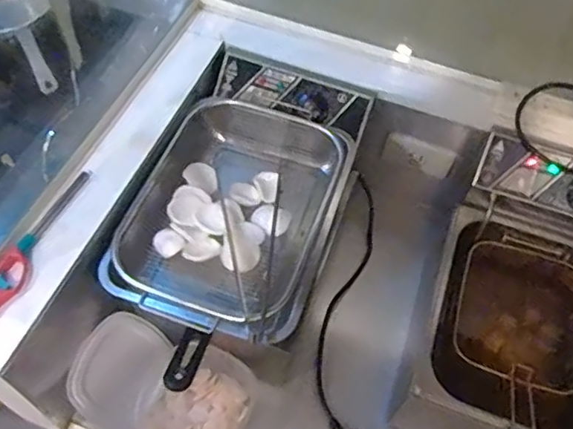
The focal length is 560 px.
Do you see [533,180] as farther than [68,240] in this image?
Yes

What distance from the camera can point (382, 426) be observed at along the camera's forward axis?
2.768ft

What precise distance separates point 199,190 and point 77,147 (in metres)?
0.177

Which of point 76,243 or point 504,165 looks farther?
point 504,165

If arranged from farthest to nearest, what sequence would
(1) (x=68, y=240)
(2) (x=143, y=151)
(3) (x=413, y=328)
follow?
(3) (x=413, y=328), (2) (x=143, y=151), (1) (x=68, y=240)

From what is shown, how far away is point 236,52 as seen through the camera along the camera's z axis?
915 mm

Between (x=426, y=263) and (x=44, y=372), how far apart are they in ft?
2.060

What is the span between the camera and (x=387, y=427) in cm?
84.4

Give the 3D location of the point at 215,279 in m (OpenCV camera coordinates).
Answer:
(-0.099, 0.091, 0.787)

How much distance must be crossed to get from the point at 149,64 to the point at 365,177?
41.1 centimetres

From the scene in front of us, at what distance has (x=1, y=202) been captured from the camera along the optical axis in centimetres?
76.3

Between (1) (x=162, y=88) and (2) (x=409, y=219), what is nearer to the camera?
(1) (x=162, y=88)

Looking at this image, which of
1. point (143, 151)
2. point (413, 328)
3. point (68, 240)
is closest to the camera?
point (68, 240)

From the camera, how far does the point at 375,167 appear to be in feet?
3.292

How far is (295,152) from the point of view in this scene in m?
0.873

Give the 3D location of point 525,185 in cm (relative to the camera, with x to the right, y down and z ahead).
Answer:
(35.7, -4.4, 84.5)

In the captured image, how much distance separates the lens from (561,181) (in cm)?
83.5

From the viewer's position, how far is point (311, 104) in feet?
2.887

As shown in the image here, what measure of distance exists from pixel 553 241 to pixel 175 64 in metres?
0.652

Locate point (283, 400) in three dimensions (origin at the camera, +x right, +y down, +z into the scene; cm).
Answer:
(-0.5, 27.9, 84.6)

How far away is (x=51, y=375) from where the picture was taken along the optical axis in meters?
0.769

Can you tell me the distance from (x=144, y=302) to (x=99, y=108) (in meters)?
0.303
